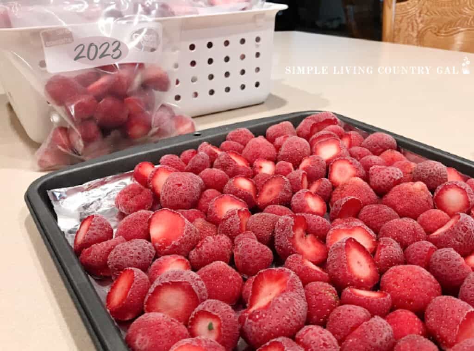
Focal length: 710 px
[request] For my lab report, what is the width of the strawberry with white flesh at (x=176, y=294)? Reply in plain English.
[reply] Something like 2.9cm.
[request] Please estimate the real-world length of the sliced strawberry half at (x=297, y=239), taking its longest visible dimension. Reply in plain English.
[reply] I'd guess 3.1cm.
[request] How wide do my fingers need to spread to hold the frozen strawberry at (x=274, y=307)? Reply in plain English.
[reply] Somewhere near 2.6cm.
